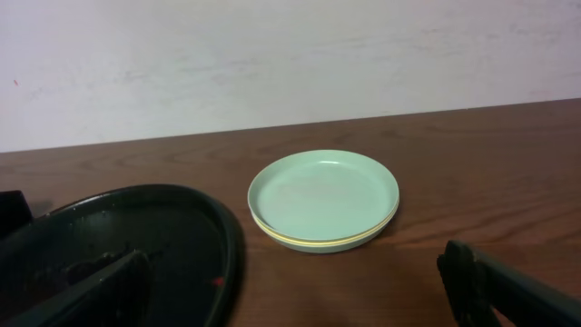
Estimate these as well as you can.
**Say which is more distant from the camera: point (182, 269) or point (215, 14).**
Between point (182, 269) and point (215, 14), the greater distance from the camera belongs to point (215, 14).

**Estimate the true distance between point (178, 310) and point (46, 16).**
The actual distance between point (178, 310) and point (46, 16) is close to 60.9 cm.

**Q: distance between point (377, 76) and point (333, 56)?**
The distance separating point (377, 76) and point (333, 56) is roughly 9.1 cm.

**Check: point (421, 58) nearer than 77 cm to camera?**
yes

**Tell me which of point (178, 310) and point (46, 16) is more distant from the lens.**
In terms of distance to the camera, between point (178, 310) and point (46, 16) the larger belongs to point (46, 16).

**Camera distance of point (333, 56)?**
Along the camera's viewing axis, point (333, 56) is 54.1 cm out.

**How far is point (377, 76) from me, looking through this camera?**
Point (377, 76) appears at a camera distance of 55.2 cm.

